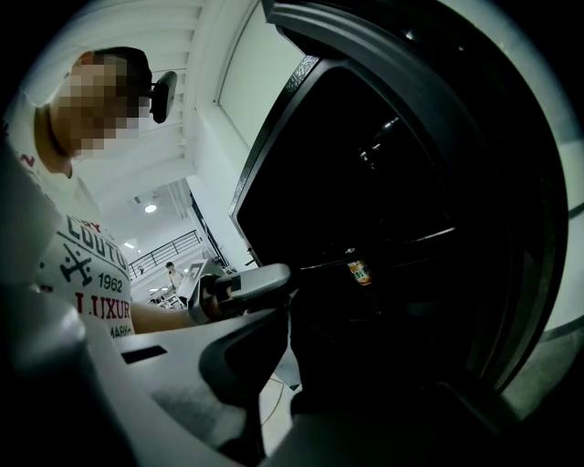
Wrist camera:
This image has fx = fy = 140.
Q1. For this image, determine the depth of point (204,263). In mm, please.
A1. 179 millimeters

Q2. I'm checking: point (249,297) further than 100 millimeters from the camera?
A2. Yes

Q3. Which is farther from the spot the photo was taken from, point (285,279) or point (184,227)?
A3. Point (184,227)

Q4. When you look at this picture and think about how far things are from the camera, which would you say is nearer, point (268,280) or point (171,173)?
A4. Point (268,280)

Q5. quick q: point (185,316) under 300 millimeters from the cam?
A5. Yes

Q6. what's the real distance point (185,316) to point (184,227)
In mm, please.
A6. 4896 millimeters

